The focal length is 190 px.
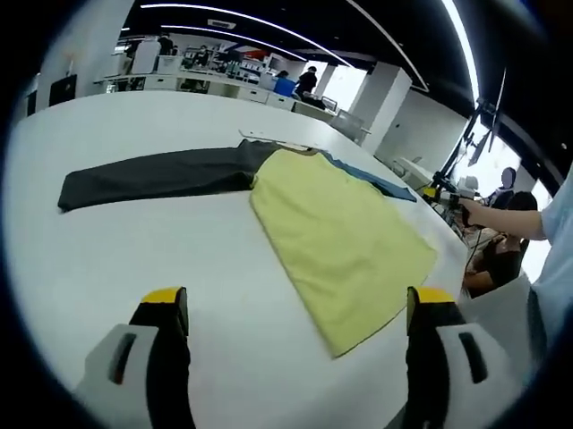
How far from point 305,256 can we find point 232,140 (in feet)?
1.032

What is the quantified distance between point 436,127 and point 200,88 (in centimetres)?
561.8

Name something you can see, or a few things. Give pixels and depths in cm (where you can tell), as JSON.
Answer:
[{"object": "white counter", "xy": [134, 250]}, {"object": "shirt", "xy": [345, 237], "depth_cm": 26.1}]

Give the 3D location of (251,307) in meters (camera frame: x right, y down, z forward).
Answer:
(-0.037, 0.082, 0.140)

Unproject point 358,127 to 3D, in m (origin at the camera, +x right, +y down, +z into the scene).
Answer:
(0.946, -1.245, 2.520)

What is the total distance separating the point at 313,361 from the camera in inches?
4.64

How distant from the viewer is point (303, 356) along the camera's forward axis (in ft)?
0.393

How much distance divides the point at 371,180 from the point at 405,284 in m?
0.375

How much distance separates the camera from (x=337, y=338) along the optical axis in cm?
14.1

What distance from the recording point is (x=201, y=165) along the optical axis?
265 millimetres

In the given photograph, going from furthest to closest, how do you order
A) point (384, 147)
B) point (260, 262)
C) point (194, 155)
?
point (384, 147), point (194, 155), point (260, 262)

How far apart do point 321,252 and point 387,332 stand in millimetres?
127

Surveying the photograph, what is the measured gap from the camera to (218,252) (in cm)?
17.0

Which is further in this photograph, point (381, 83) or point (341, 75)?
point (341, 75)

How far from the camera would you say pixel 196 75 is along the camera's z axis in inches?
64.91

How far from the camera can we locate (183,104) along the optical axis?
0.508 meters

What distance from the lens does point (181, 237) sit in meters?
0.163

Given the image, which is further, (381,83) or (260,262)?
(381,83)
